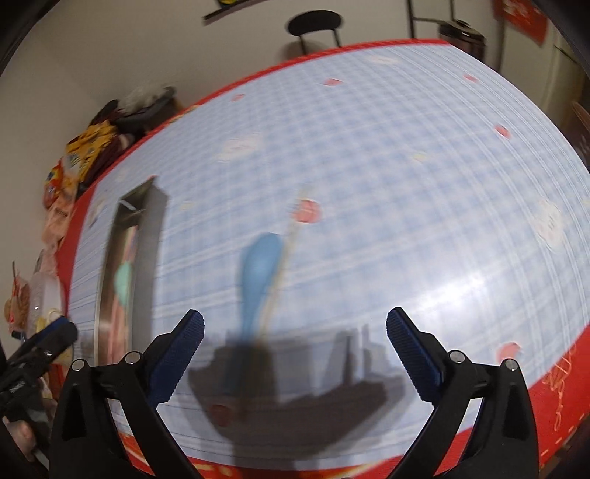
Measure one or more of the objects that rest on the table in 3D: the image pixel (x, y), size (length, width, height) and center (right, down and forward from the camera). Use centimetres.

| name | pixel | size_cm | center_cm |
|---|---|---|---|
| blue spoon | [260, 261] | [15.1, 3.0, 1.6] | [-4.1, 6.5, 17.7] |

